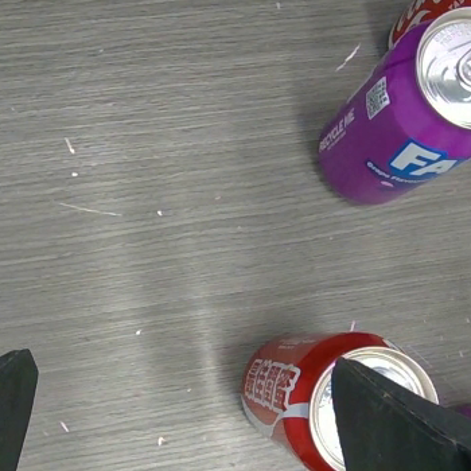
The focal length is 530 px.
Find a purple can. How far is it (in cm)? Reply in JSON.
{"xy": [442, 98], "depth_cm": 21.8}
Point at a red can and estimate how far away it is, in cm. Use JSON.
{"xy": [287, 396], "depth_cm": 21.7}
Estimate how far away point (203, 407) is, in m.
0.31
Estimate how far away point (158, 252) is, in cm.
31.6
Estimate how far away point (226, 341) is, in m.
0.32
